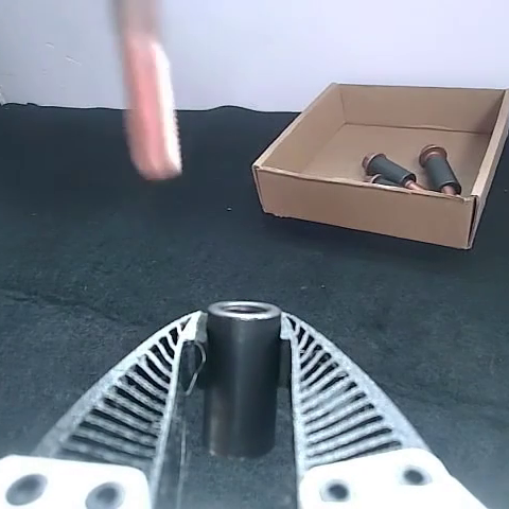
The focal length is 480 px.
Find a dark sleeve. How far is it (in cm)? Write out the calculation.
Position in the image: (242, 378)
Endpoints: (232, 456), (245, 301)
Size in the image = √((245 − 232)² + (456 − 301)²) = 156 px
Physical size ≈ 4.0 cm
Depth = focal length × physical size ÷ size in the image = 480 × 4.0 ÷ 156 = 12.3 cm
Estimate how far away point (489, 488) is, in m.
0.193
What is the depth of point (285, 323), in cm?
13.0
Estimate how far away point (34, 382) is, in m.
0.276
